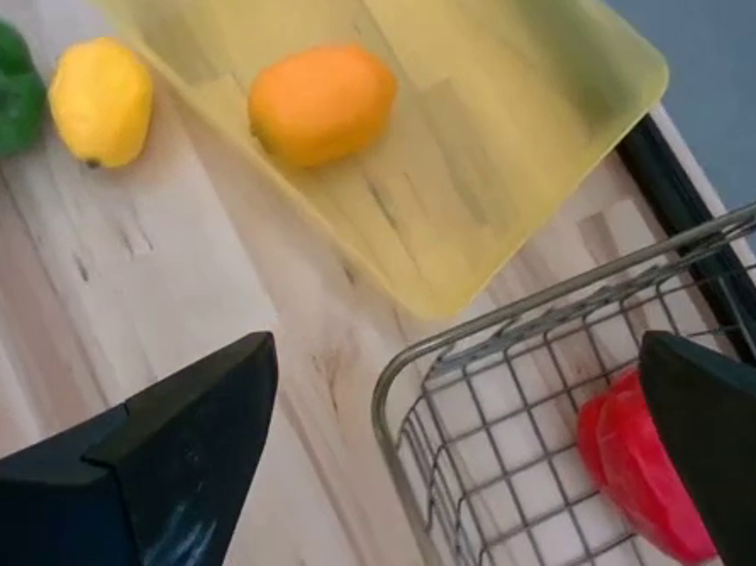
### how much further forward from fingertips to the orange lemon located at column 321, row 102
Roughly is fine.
19cm

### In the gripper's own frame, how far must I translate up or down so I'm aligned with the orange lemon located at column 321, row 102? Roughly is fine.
up 4cm

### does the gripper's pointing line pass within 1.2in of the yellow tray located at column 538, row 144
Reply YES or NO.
NO

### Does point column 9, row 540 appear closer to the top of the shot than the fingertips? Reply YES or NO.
NO

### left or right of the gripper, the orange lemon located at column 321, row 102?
left

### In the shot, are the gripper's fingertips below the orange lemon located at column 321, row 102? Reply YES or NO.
YES

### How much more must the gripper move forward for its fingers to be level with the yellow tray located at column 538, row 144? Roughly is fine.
25cm

